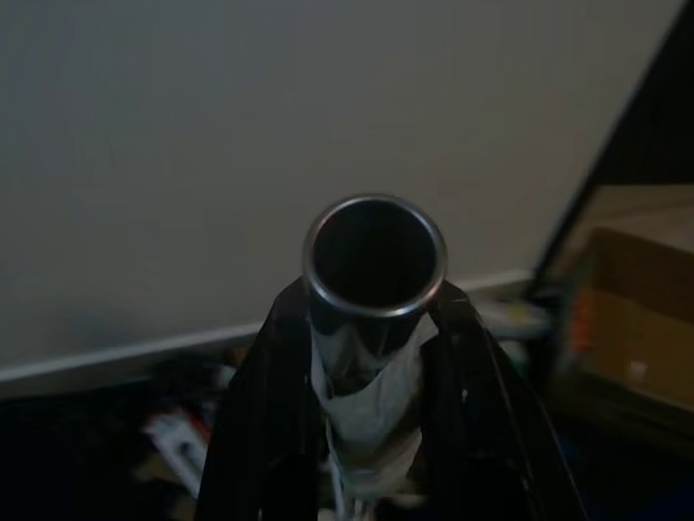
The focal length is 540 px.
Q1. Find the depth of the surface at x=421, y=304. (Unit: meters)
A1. approx. 0.06 meters

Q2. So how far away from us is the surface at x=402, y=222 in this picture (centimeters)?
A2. approx. 7 centimeters

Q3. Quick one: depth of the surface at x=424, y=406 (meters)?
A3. approx. 0.08 meters

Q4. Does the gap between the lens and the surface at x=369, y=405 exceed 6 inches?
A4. no

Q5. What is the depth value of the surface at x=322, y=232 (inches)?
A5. approx. 3 inches

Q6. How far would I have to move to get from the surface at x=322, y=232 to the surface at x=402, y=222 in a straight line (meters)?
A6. approx. 0.01 meters

